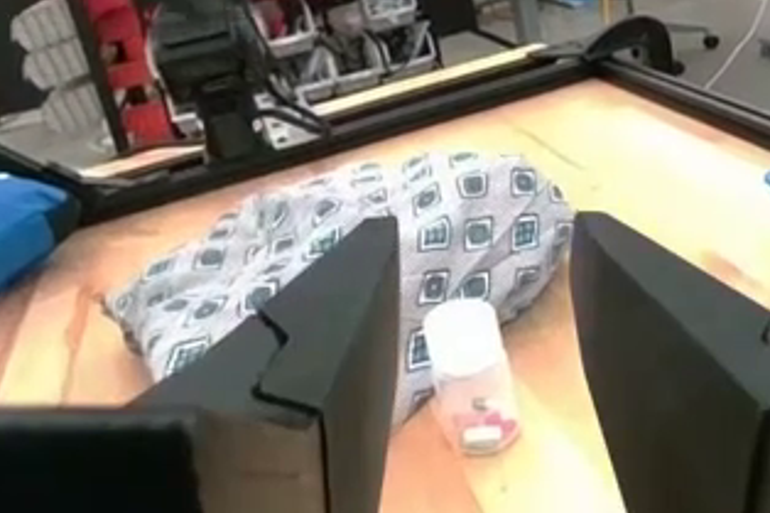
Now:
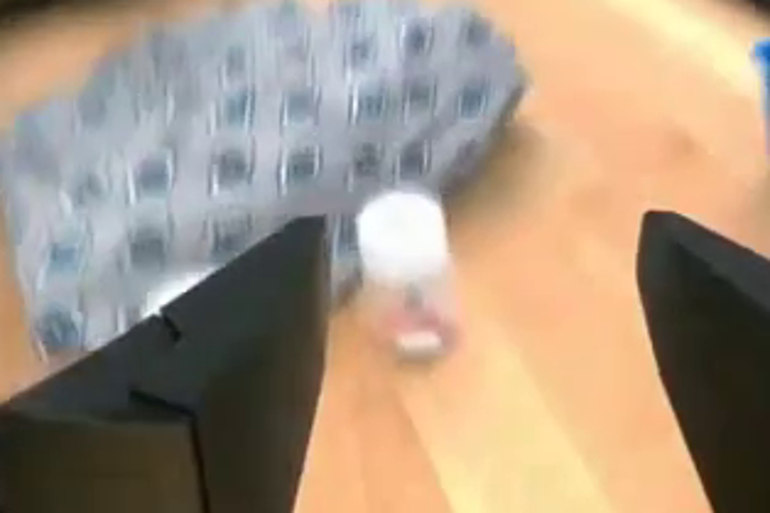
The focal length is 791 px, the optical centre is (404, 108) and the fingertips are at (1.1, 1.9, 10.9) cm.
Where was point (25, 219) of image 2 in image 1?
[154, 336]
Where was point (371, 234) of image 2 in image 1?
[438, 341]
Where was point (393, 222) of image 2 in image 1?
[456, 325]
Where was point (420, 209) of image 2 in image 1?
[478, 311]
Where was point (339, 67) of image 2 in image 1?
[410, 209]
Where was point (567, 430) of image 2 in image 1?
[613, 501]
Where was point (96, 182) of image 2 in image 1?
[213, 304]
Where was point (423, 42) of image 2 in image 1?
[479, 187]
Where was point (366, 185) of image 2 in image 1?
[435, 303]
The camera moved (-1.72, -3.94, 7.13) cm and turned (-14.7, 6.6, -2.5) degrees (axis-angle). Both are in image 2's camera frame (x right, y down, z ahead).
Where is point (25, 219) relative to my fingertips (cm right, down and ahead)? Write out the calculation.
Same point in image 1: (154, 336)
Lens distortion: small
Corrected for the turn = (154, 336) rotated by (14.7, -6.6, 2.5) degrees = (56, 119)
Disparity in y = 119 − 219 = -100 px
Pixels from centre = 119 − 108 = 11 px
Depth = (focal length × move down − pixels from centre × move ahead) ÷ disparity = (791 × (-3.94) − 11 × 7.13) ÷ (-100) = (-3116.54 − 78.43) ÷ (-100) = -3194.97 ÷ (-100) = 31.9 cm
Right of the camera ≈ -15.5 cm
Down from the camera ≈ 4.5 cm
Offset = (right, down, depth) − fingertips = (-15.5, 4.5, 31.9) − (1.1, 1.9, 10.9) = (-16.6, 2.6, 21.0) cm
Is that point where the fingertips would close? no
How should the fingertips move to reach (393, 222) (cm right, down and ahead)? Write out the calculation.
Same point in image 1: (456, 325)
Lens distortion: small
Corrected for the turn = (456, 325) rotated by (14.7, -6.6, 2.5) degrees = (359, 117)
Disparity in y = 117 − 222 = -105 px
Pixels from centre = 117 − 108 = 9 px
Depth = (focal length × move down − pixels from centre × move ahead) ÷ disparity = (791 × (-3.94) − 9 × 7.13) ÷ (-105) = (-3116.54 − 64.17) ÷ (-105) = -3180.71 ÷ (-105) = 30.3 cm
Right of the camera = (x − centre x) × depth ÷ focal length = (393 − 404) × 30.3 ÷ 791 = -0.4 cm
Down from the camera = (y − centre y) × depth ÷ focal length = (222 − 108) × 30.3 ÷ 791 = 4.4 cm
Offset = (right, down, depth) − fingertips = (-0.4, 4.4, 30.3) − (1.1, 1.9, 10.9) = (-1.5, 2.5, 19.4) cm
Is that point where the fingertips would close? no
